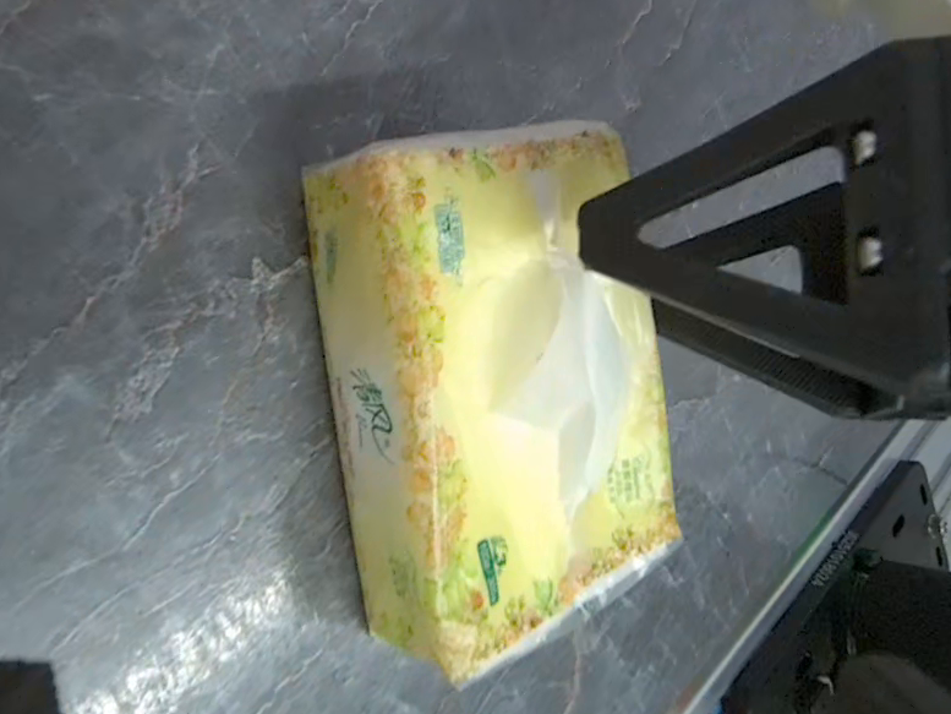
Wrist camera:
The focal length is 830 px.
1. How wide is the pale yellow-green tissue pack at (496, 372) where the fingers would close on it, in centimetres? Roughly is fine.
10 cm.
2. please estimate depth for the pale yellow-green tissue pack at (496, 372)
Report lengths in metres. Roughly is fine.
0.21 m.
